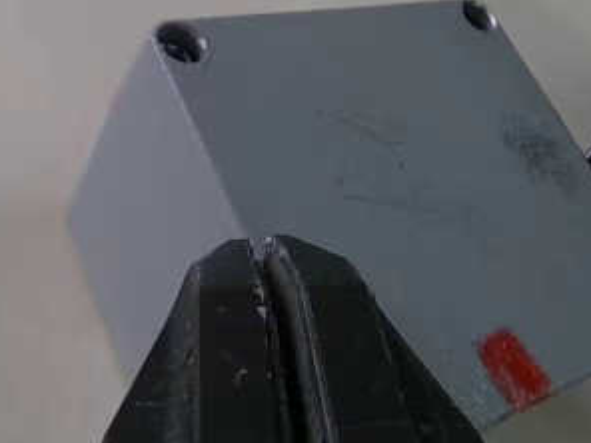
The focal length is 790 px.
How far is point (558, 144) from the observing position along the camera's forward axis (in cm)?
14.7

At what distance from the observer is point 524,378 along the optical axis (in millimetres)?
119

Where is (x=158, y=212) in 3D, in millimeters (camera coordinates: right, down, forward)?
(-22, -1, 121)

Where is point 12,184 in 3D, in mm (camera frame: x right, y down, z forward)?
(-57, -8, 154)

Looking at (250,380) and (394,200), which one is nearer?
(250,380)

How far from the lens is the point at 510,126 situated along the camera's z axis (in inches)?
5.67

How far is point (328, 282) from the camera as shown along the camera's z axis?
8.6cm

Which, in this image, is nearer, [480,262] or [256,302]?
[256,302]

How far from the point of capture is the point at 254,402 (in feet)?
0.216

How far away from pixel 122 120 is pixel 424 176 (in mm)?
49

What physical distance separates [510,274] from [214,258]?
0.054 metres

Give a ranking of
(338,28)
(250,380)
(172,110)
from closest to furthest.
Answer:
(250,380)
(172,110)
(338,28)

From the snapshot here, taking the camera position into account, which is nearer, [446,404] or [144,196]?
[446,404]

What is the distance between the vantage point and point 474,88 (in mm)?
144

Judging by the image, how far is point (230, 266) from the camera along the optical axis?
9.1 centimetres

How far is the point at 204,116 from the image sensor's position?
0.113 metres

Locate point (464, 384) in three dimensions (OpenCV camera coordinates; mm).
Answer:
(23, 22, 113)

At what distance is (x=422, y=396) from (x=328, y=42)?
76mm

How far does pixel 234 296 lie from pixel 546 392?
61mm

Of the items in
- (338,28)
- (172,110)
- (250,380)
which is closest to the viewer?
(250,380)

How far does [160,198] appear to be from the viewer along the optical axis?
0.120 metres

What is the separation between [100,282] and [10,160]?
0.110ft

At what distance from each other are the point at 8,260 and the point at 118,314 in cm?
2.5
